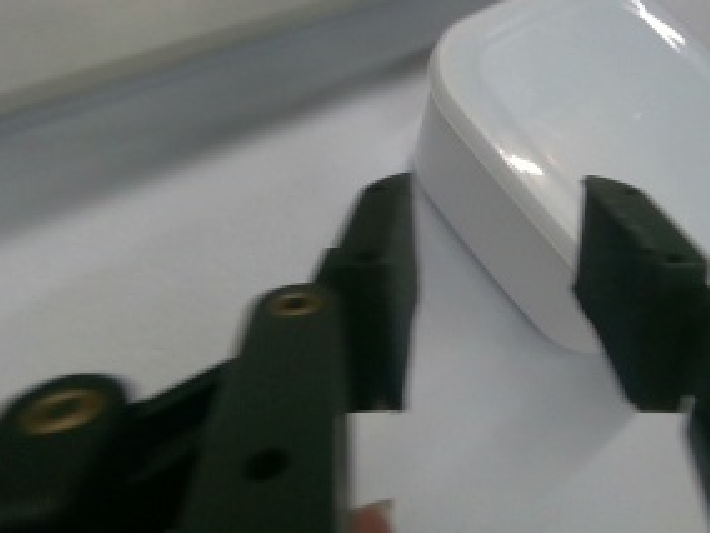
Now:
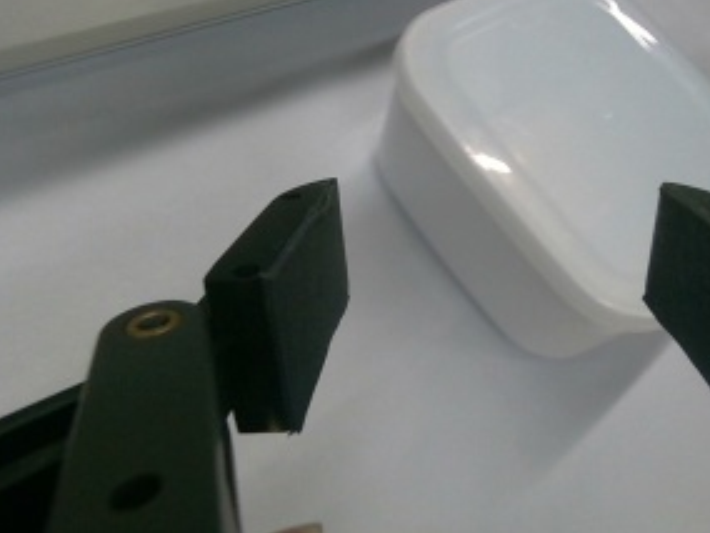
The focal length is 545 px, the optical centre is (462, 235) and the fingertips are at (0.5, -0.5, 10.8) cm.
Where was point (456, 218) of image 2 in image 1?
[491, 219]
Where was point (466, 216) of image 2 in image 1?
[500, 216]
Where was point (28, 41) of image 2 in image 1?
[94, 63]
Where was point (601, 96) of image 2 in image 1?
[630, 96]
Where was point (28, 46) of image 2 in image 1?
[94, 67]
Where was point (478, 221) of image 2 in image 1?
[513, 220]
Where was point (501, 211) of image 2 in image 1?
[534, 210]
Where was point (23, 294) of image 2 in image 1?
[94, 295]
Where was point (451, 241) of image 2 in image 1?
[486, 241]
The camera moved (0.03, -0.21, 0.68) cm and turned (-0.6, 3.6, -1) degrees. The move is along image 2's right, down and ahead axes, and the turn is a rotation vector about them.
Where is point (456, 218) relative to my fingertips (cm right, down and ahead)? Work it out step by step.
In image 1: (491, 219)
Lens distortion: small
With the camera's turn undone = (491, 219) rotated by (0.6, -3.6, 1) degrees = (457, 214)
Parallax in y = 214 − 218 = -4 px, too small to triangulate
Estimated depth ≈ 18.6 cm
Right of the camera = (x − centre x) × depth / focal length = (456 − 462) × 18.6 / 545 = -0.2 cm
Down from the camera = (y − centre y) × depth / focal length = (218 − 235) × 18.6 / 545 = -0.6 cm
Offset = (right, down, depth) − fingertips = (-0.2, -0.6, 18.6) − (0.5, -0.5, 10.8) = (-0.7, -0.1, 7.8) cm
Would closing now pinch that exact spot? no
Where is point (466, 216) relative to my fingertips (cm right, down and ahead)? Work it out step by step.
In image 1: (500, 216)
Lens distortion: small
With the camera's turn undone = (500, 216) rotated by (0.6, -3.6, 1) degrees = (466, 211)
Parallax in y = 211 − 216 = -5 px, too small to triangulate
Estimated depth ≈ 18.0 cm
Right of the camera = (x − centre x) × depth / focal length = (466 − 462) × 18.0 / 545 = 0.1 cm
Down from the camera = (y − centre y) × depth / focal length = (216 − 235) × 18.0 / 545 = -0.6 cm
Offset = (right, down, depth) − fingertips = (0.1, -0.6, 18.0) − (0.5, -0.5, 10.8) = (-0.4, -0.1, 7.2) cm
Would closing now pinch that exact spot? no
